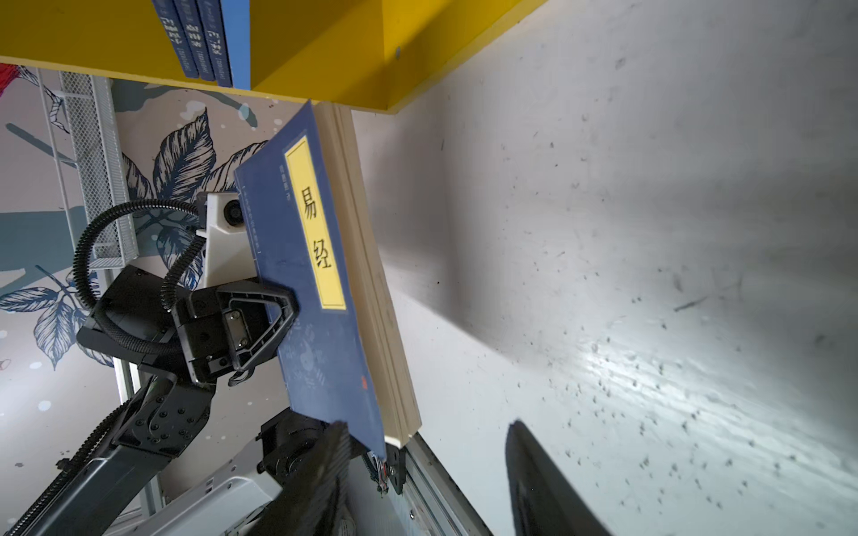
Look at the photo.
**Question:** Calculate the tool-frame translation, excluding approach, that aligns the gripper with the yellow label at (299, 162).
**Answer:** left 2.8 in / up 2.3 in

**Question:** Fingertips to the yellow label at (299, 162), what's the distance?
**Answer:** 5.9 in

